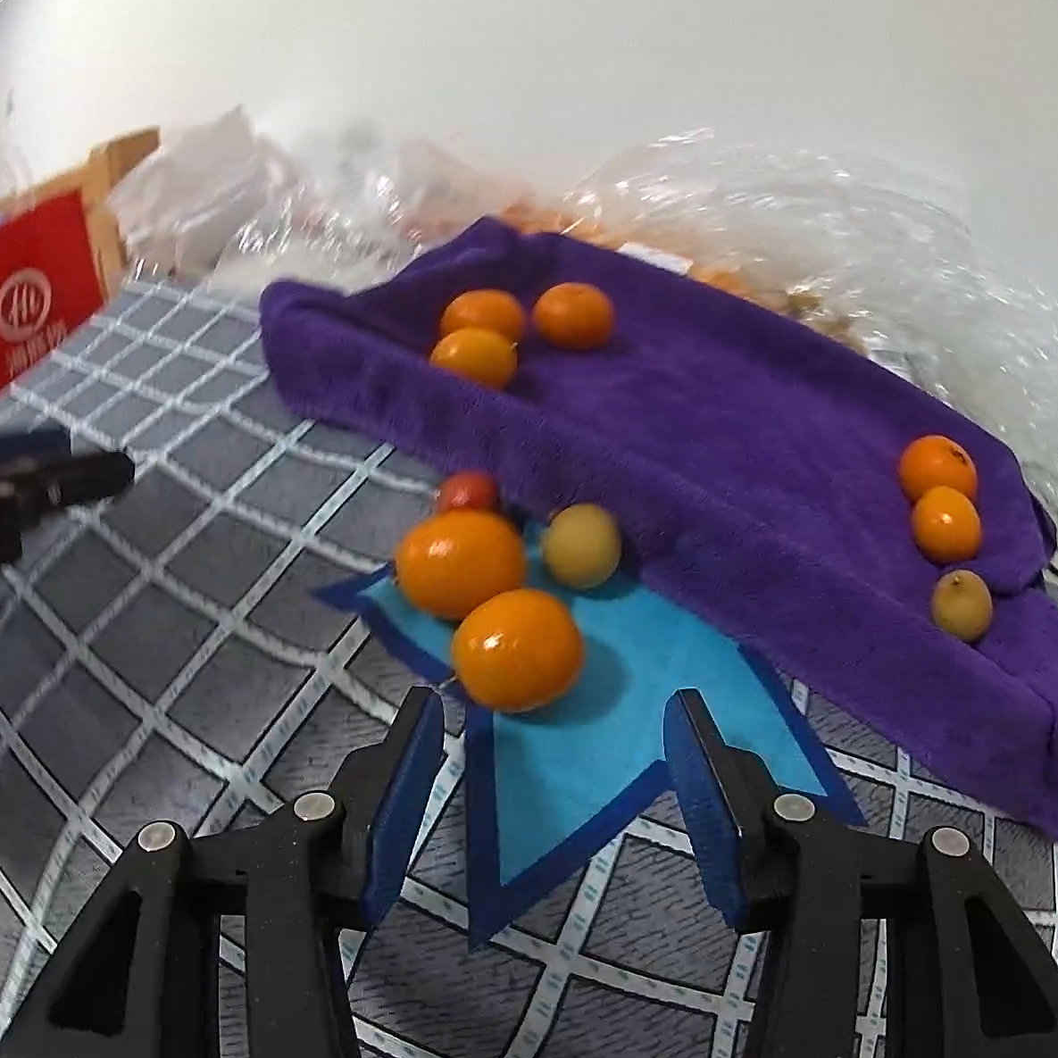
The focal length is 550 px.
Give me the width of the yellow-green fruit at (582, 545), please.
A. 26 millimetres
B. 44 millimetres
A. 26 millimetres
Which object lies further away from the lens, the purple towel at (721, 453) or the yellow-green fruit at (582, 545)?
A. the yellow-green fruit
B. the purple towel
B. the purple towel
